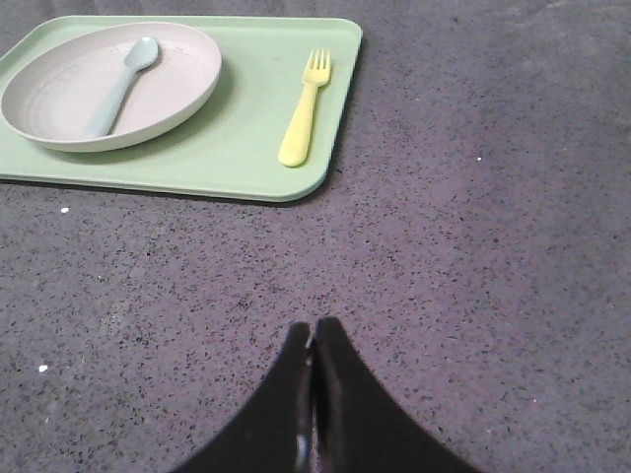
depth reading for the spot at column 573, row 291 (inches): 11.4
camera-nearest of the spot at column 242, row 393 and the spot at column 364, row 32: spot at column 242, row 393
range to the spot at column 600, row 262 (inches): 11.8
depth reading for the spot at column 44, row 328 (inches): 11.8
